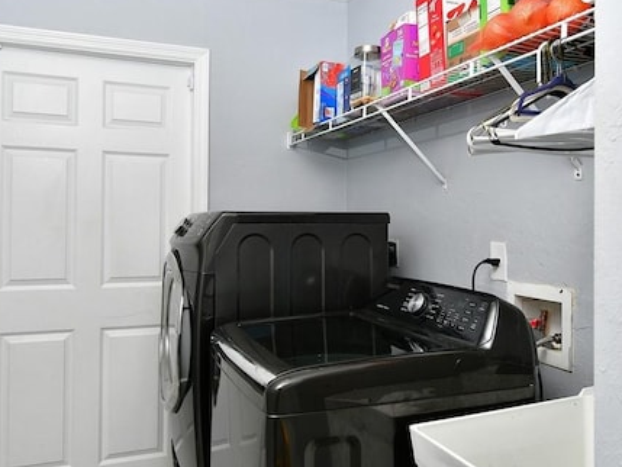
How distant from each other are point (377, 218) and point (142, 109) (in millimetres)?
1238

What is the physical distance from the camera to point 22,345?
91.1 inches

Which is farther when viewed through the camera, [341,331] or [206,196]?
[206,196]

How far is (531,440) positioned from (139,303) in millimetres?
1791

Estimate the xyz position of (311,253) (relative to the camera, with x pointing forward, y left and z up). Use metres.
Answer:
(1.82, 0.00, -0.06)

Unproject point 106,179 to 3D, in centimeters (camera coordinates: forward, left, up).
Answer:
(241, 89, 24)

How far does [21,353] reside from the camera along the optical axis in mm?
2312

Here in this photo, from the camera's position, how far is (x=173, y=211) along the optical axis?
8.27 ft

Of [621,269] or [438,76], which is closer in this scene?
[621,269]

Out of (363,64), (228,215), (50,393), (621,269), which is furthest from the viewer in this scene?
(50,393)

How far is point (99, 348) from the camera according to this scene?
2.42m

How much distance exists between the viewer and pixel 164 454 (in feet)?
8.26

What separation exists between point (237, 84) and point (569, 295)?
67.5 inches

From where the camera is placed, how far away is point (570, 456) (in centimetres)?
119

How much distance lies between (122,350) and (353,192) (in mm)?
1281

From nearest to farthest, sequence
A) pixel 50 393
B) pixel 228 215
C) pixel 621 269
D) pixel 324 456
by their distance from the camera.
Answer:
pixel 621 269
pixel 324 456
pixel 228 215
pixel 50 393

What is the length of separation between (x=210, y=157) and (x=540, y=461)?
1.85 metres

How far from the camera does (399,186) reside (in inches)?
91.0

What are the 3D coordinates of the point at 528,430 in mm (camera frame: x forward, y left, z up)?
(1156, -442, -399)

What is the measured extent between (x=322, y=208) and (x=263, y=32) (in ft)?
2.90

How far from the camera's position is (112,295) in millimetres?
2429

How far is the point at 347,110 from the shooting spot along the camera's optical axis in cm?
210

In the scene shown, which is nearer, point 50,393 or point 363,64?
point 363,64
